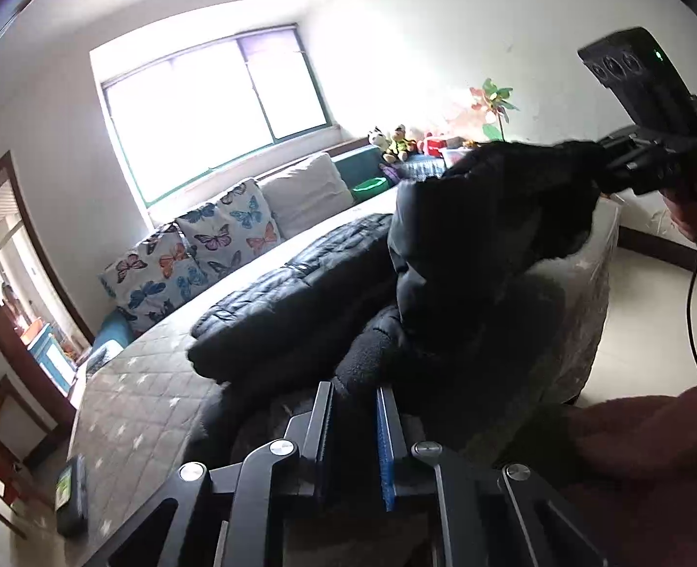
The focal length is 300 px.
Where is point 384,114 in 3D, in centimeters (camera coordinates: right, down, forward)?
(29.5, -144.6, 226.3)

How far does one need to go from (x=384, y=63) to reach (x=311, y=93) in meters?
0.98

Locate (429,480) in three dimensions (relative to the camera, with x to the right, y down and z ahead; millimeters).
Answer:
(21, 50, 64)

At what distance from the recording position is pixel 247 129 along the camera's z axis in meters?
2.41

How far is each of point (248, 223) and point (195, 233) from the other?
1.099ft

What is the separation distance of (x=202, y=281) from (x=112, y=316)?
600 mm

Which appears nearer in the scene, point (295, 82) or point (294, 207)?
point (294, 207)

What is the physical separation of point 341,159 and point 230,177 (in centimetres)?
94.8

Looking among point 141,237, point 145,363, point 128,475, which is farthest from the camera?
point 141,237

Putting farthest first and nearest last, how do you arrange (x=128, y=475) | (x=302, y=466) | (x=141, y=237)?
(x=141, y=237) → (x=128, y=475) → (x=302, y=466)

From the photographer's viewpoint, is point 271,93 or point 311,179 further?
point 271,93

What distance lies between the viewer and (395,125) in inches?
88.38

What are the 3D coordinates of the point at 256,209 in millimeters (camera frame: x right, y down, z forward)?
(-566, -457, 1753)

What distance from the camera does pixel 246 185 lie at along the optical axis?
5.697 ft

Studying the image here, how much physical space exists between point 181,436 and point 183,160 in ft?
8.41

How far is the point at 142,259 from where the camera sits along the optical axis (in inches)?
55.49

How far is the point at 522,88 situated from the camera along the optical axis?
1262 millimetres

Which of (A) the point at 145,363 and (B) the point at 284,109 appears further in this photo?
(B) the point at 284,109

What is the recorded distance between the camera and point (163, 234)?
1.49 metres

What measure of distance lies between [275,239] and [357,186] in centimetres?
75.0

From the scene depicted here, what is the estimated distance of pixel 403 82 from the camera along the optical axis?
74.92 inches

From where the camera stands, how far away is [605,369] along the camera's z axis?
779 mm

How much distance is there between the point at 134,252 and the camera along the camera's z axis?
4.547 feet
